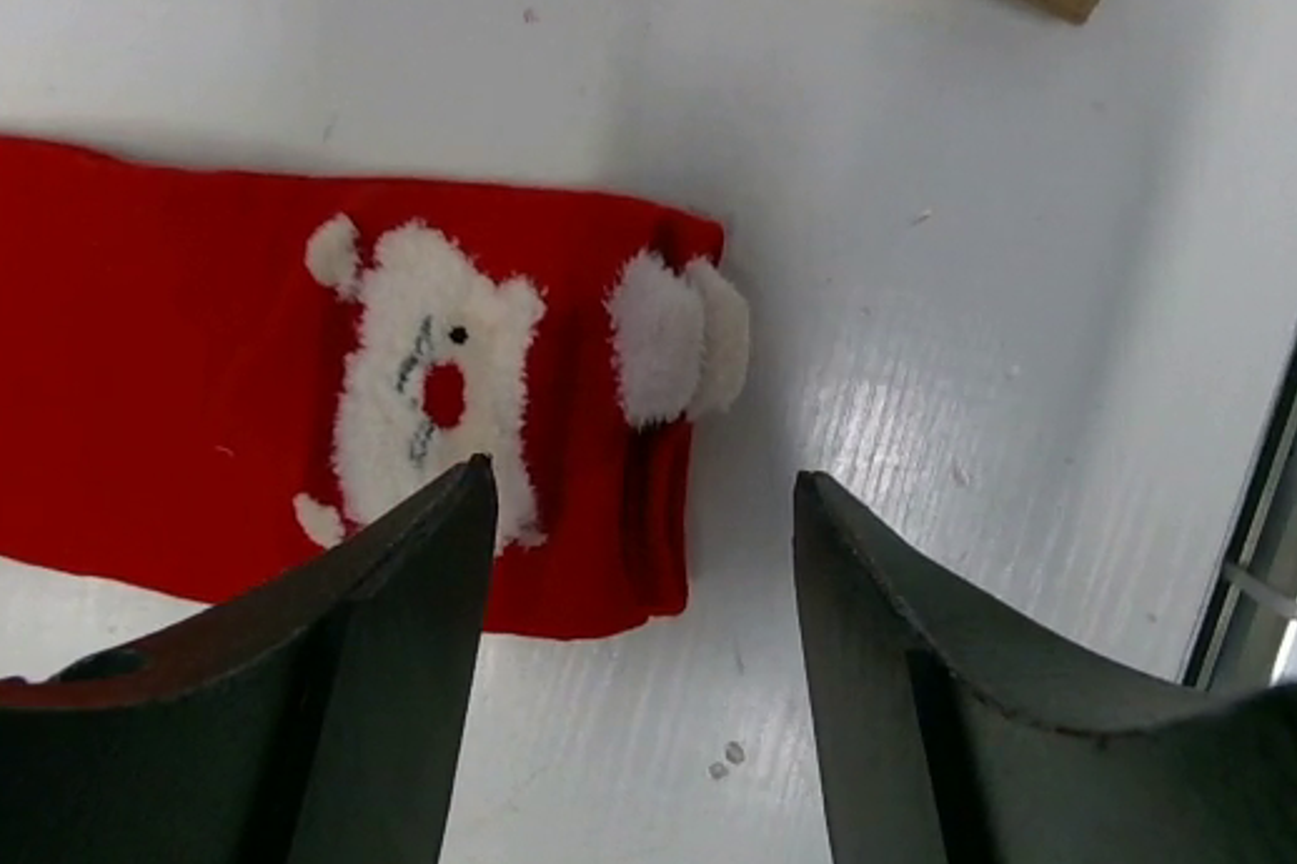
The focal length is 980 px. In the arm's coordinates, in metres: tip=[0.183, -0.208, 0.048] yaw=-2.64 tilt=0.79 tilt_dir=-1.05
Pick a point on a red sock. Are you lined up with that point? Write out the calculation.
Red sock: pixel (164, 379)
Where the gripper would land if lowered straight down: (650, 455)
Gap right in the image: about -0.090 m
Gap up in the image: about 0.012 m
Image right, in the arm's axes = (cos(yaw), sin(yaw)) = (cos(-2.64), sin(-2.64)) = (-0.877, -0.481)
Image up, in the arm's axes = (-sin(yaw), cos(yaw)) = (0.481, -0.877)
Move = gap right * image right + gap up * image up = -0.090 * (-0.877, -0.481) + 0.012 * (0.481, -0.877) = (0.085, 0.033) m
New position = tip + move = (0.183, -0.208) + (0.085, 0.033) = (0.268, -0.175) m
Length of the move = sqrt(0.085^2 + 0.033^2) = 0.091 m
Lined up (within 0.02 m)? 0.091 >= 0.02, so no
